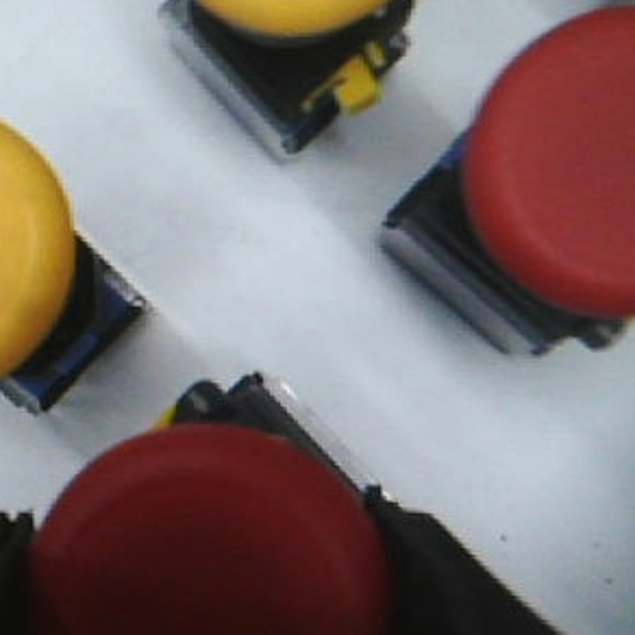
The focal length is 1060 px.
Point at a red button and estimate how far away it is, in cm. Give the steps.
Pixel: (209, 570)
Edges: (29, 623), (388, 623)
Apparent size = 388 − 29 = 359 px
Physical size ≈ 3.6 cm
Depth = focal length × physical size ÷ apparent size = 1060 × 3.6 ÷ 359 = 10.6 cm
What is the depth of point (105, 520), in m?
0.105
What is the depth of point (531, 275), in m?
0.132
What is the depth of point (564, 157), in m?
0.130
